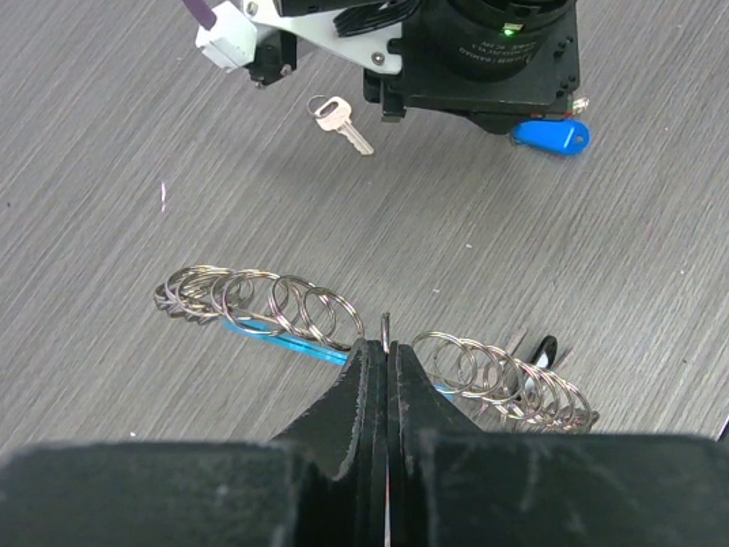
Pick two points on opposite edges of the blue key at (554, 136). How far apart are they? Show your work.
Actual span ≈ 4.8 cm
Edge pixels: (512, 136), (590, 136)
Span in the image = 590 - 512 = 78 px
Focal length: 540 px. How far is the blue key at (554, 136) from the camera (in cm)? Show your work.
Depth = focal length * actual span / span in the image = 540 * 4.8 / 78 = 33.2 cm
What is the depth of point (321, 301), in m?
0.33
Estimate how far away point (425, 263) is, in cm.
33.0
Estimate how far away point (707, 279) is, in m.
0.30
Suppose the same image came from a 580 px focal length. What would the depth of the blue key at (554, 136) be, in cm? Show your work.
Depth = focal length * actual span / span in the image = 580 * 4.8 / 78 = 35.7 cm
